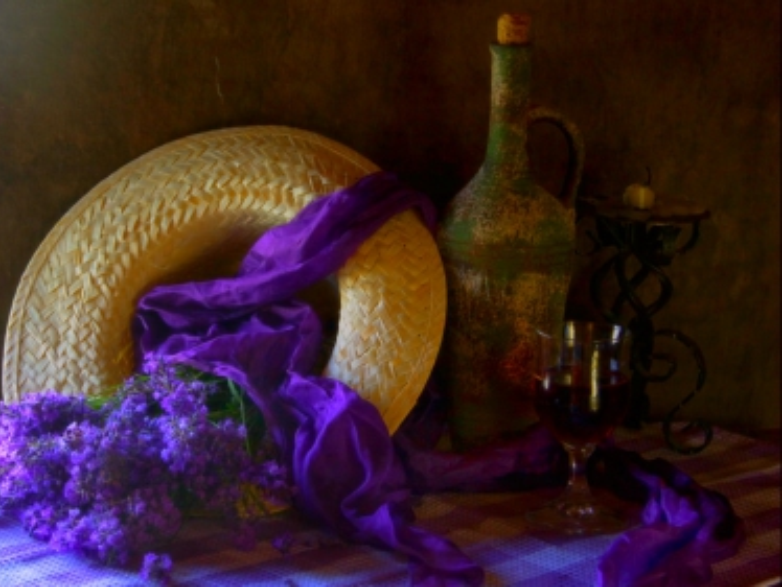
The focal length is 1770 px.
**Pick the larger object: the green ceramic bottle or the wrought iron candle holder.
A: the wrought iron candle holder B: the green ceramic bottle**
B

**The straw hat: how long? Round it.**
1 ft

**Does the green ceramic bottle measure wider than 0.2 ft across?
A: Yes B: No**
A

